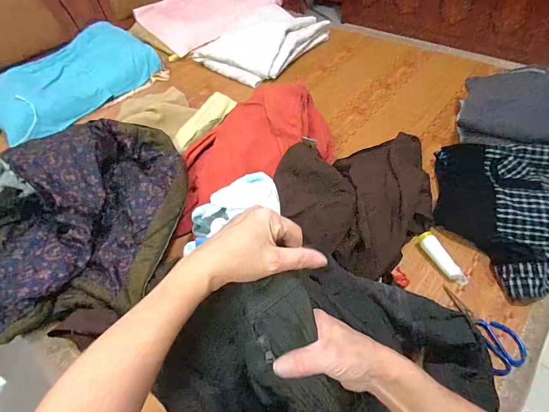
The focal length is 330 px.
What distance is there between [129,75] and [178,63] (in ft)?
0.700

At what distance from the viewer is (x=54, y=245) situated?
0.755 meters

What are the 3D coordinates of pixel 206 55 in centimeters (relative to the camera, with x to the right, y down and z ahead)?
(-28.3, -62.9, 139.7)

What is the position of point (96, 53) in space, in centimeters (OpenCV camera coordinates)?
(-72.7, -61.9, 136.2)

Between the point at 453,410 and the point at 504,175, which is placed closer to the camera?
the point at 453,410

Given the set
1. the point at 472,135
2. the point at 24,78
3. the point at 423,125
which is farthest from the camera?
the point at 24,78

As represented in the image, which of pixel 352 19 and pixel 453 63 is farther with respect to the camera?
pixel 352 19

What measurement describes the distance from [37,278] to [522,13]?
2.520 metres

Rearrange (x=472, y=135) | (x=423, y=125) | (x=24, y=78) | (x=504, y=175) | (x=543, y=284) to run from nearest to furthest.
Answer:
(x=543, y=284) < (x=504, y=175) < (x=472, y=135) < (x=423, y=125) < (x=24, y=78)

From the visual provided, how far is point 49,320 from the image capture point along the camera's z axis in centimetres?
70.9

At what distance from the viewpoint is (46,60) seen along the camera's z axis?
1308 mm

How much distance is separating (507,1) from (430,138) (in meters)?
1.422

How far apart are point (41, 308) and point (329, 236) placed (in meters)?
0.635

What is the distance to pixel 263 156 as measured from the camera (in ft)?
2.976

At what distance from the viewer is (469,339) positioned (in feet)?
1.926

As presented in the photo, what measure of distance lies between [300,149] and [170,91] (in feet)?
2.182

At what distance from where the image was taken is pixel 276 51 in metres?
1.341

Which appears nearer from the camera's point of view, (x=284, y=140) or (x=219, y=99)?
(x=284, y=140)

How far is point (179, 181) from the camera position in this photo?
866 millimetres

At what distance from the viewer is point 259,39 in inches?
53.89

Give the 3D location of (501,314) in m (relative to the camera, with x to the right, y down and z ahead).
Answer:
(0.487, 0.232, 0.715)

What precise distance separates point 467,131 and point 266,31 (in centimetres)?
87.3

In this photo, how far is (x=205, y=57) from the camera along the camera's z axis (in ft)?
4.609
